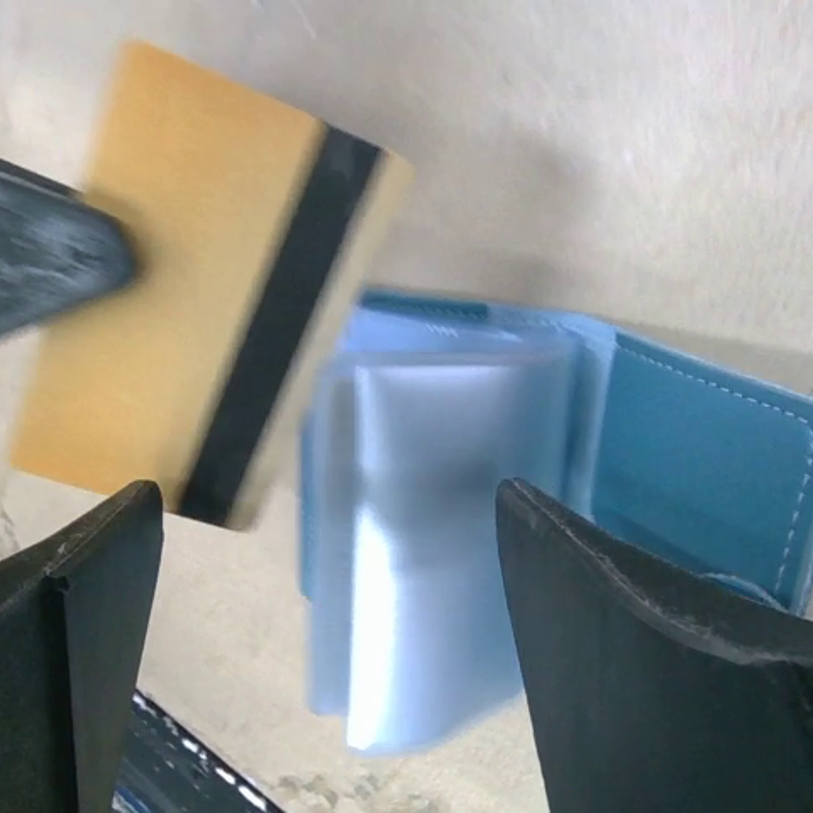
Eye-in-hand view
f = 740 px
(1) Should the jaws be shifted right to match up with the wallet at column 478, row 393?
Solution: yep
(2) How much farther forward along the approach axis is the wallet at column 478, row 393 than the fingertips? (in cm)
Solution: 1.5 centimetres
